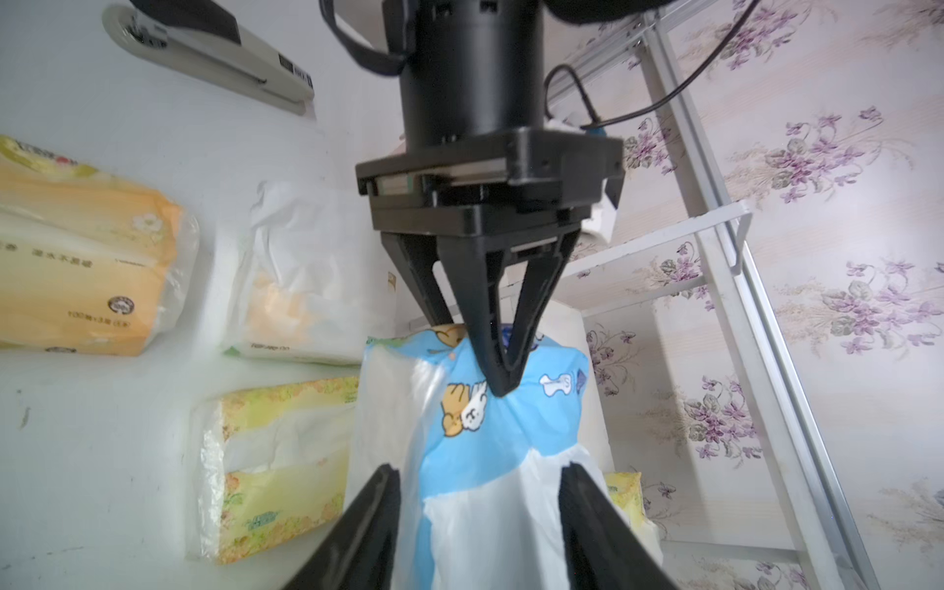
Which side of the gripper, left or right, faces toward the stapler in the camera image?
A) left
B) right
A
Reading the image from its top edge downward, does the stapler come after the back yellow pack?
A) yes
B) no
B
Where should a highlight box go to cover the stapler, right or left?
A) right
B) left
B
